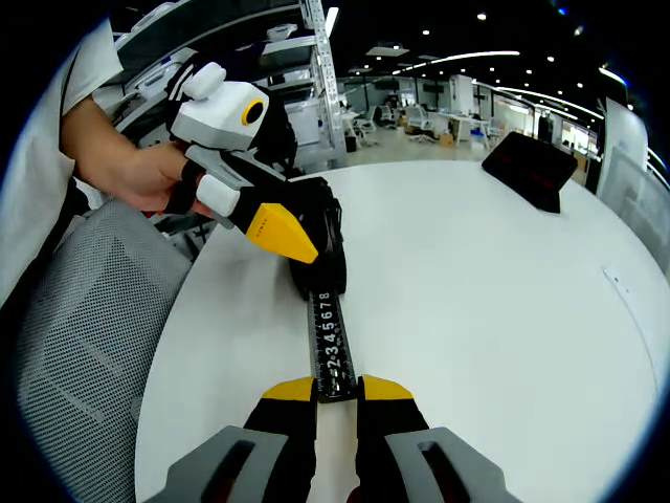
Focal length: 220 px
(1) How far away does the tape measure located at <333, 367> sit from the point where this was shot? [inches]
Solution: About 5 inches.
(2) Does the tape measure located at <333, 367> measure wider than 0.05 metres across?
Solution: No.
